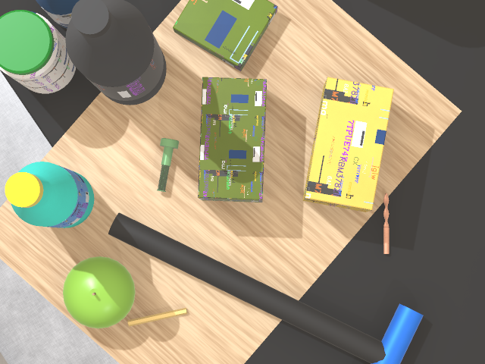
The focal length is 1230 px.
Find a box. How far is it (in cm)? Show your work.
Location: (348, 145)
Endpoints: (337, 206), (359, 83)
Span in pixels = √((359 - 337)² + (206 - 83)²) = 125 px
Real span ≈ 12.2 cm
Distance = focal length · real span / span in pixels = 1230 · 12.2 / 125 = 120.0 cm
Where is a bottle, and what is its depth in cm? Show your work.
Location: (50, 196)
Endpoints: (39, 225), (59, 166)
Span in pixels = √((59 - 39)² + (225 - 166)²) = 62 px
Real span ≈ 5.7 cm
Distance = focal length · real span / span in pixels = 1230 · 5.7 / 62 = 113.1 cm
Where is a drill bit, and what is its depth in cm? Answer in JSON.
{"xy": [386, 225], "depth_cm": 126.5}
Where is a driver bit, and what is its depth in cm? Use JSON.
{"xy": [157, 317], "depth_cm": 126.2}
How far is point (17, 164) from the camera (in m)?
2.14
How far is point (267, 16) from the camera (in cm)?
125.3
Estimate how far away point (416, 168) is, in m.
1.27
